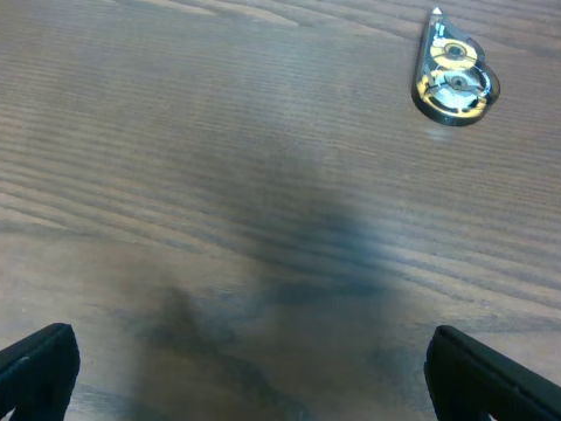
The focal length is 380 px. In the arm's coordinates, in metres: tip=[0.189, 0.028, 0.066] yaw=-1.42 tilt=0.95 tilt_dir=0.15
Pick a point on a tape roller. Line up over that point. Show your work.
Tape roller: at (455, 83)
Going straight down, the gripper lands at: (246, 374)
Gap right in the picture ~ 0.122 m
Gap up in the picture ~ 0.159 m
Picture right, in the arm's axes = (cos(yaw), sin(yaw)) = (cos(-1.42), sin(-1.42)) = (0.150, -0.989)
Picture up, in the arm's axes = (-sin(yaw), cos(yaw)) = (0.989, 0.150)
Move = gap right * picture right + gap up * picture up = 0.122 * (0.150, -0.989) + 0.159 * (0.989, 0.150) = (0.176, -0.097) m
Goal = tip + move = (0.189, 0.028) + (0.176, -0.097) = (0.365, -0.069) m
Distance to move = sqrt(0.176**2 + (-0.097)**2) = 0.201 m
Lined up already (within 0.02 m)? 0.201 >= 0.02, so no
